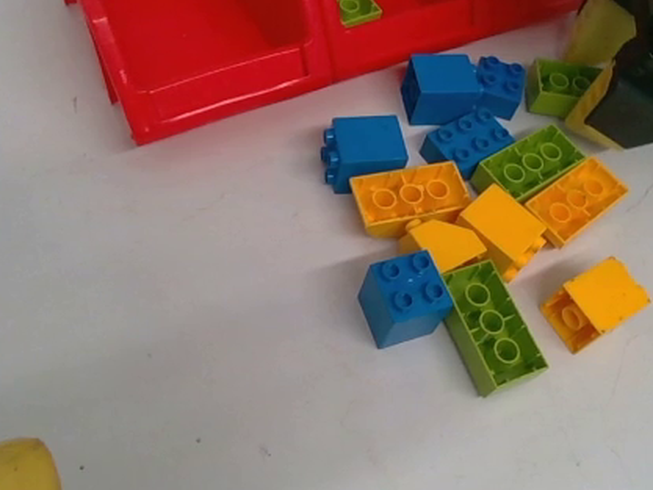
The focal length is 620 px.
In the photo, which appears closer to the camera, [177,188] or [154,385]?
[154,385]

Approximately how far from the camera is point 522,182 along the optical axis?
352 millimetres

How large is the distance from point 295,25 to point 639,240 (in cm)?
24.4

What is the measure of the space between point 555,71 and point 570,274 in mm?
144

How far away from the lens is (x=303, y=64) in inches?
13.94

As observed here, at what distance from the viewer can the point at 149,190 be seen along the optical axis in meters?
0.34

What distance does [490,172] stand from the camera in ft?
1.18

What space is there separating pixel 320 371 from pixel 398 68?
0.22 meters

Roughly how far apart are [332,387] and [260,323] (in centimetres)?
4.9

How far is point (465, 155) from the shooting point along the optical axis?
0.36m

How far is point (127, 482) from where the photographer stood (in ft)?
0.89

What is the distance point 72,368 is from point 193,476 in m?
0.08

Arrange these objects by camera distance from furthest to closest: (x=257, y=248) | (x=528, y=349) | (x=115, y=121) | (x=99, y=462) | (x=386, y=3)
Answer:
1. (x=386, y=3)
2. (x=115, y=121)
3. (x=257, y=248)
4. (x=528, y=349)
5. (x=99, y=462)

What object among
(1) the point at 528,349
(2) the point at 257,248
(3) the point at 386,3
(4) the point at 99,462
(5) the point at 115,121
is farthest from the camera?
(3) the point at 386,3

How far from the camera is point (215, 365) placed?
30.2 centimetres

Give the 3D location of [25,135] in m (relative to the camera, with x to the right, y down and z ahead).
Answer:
(-0.170, -0.062, 0.353)

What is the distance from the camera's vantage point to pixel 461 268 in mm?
315

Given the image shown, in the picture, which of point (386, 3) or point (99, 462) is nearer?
point (99, 462)

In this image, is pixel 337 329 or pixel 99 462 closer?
pixel 99 462

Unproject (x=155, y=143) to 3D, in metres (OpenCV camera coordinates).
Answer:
(-0.098, -0.059, 0.360)

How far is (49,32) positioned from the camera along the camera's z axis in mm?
392

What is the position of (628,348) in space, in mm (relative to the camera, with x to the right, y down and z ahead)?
(166, 57, 331)

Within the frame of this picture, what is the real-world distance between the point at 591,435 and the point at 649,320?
0.08 m
